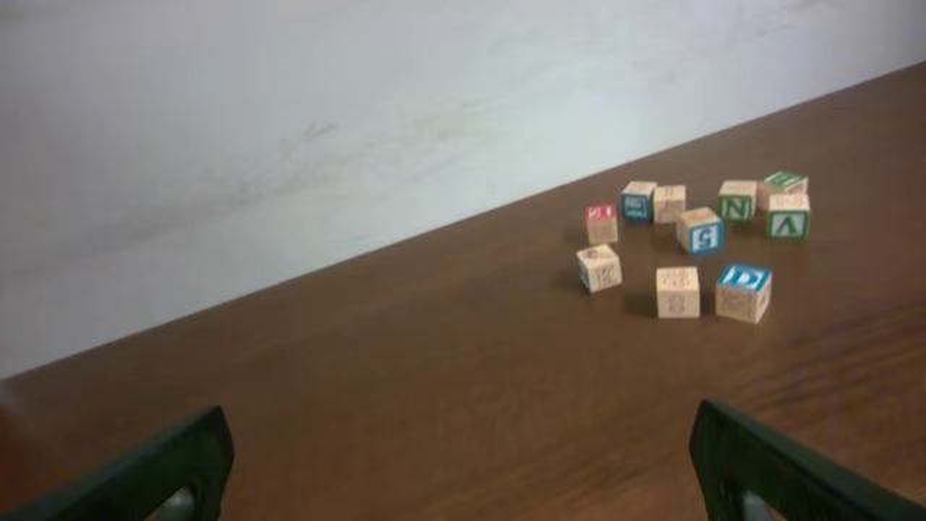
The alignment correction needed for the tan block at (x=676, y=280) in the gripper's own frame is 7 in to the right and 4 in down.
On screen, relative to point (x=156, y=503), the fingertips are higher.
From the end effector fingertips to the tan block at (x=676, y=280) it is 13 in.
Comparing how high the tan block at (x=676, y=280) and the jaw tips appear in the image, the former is higher.
